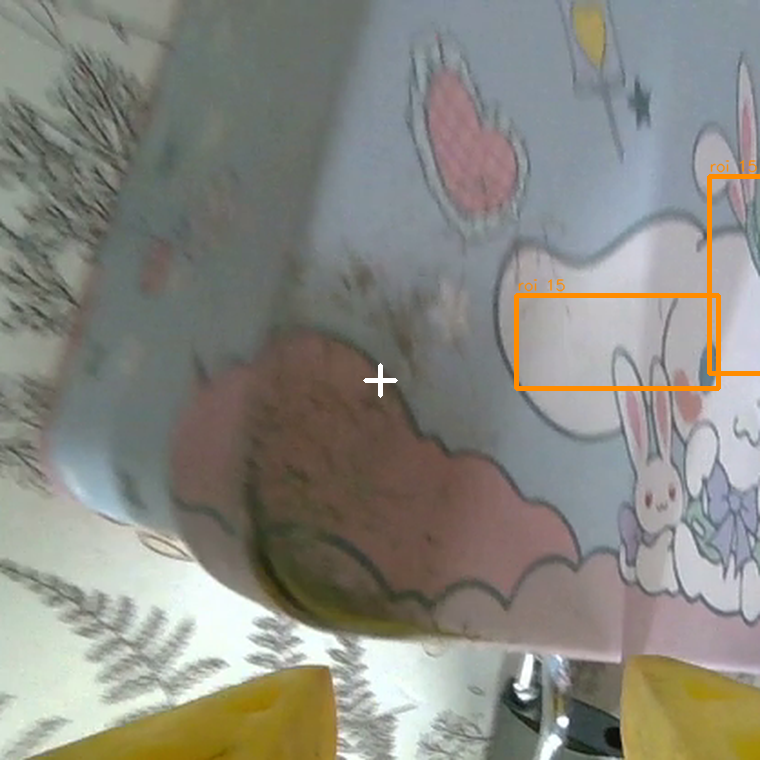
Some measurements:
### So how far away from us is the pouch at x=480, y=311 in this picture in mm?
Estimated at 75 mm.

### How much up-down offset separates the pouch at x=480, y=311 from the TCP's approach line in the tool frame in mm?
Go 51 mm up.

